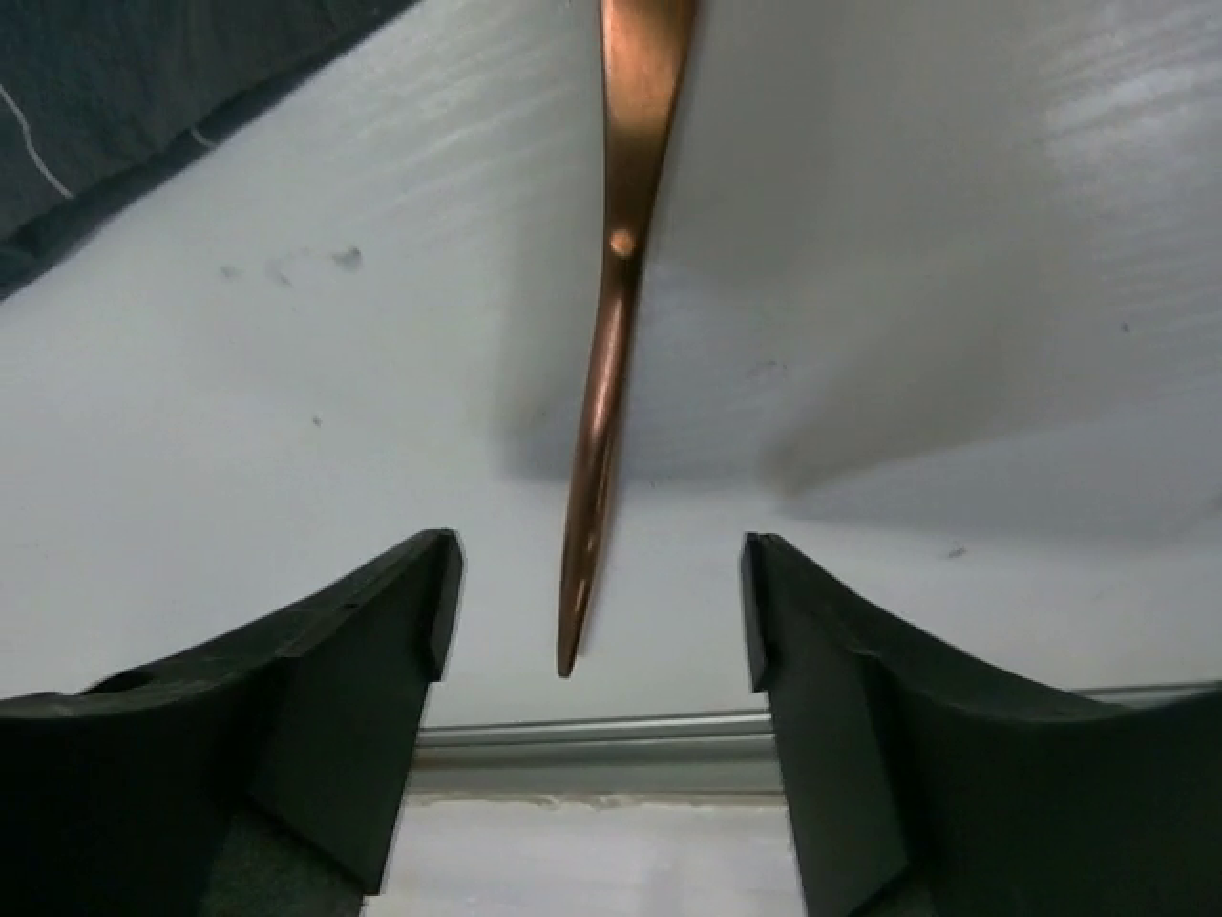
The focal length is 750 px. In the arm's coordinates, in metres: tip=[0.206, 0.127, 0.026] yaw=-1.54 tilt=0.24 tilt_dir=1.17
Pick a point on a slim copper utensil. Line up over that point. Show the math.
Slim copper utensil: pixel (646, 33)
Where the gripper would land: (616, 492)
Error right in the picture: about 0.005 m
Error up in the picture: about 0.089 m
Picture right, in the arm's axes = (cos(yaw), sin(yaw)) = (cos(-1.54), sin(-1.54)) = (0.031, -1.000)
Picture up, in the arm's axes = (-sin(yaw), cos(yaw)) = (1.000, 0.031)
Move = error right * picture right + error up * picture up = 0.005 * (0.031, -1.000) + 0.089 * (1.000, 0.031) = (0.089, -0.002) m
Goal = tip + move = (0.206, 0.127) + (0.089, -0.002) = (0.295, 0.125) m
Distance to move = sqrt(0.089^2 + (-0.002)^2) = 0.089 m
Lined up before moving (within 0.02 m)? 0.089 >= 0.02, so no
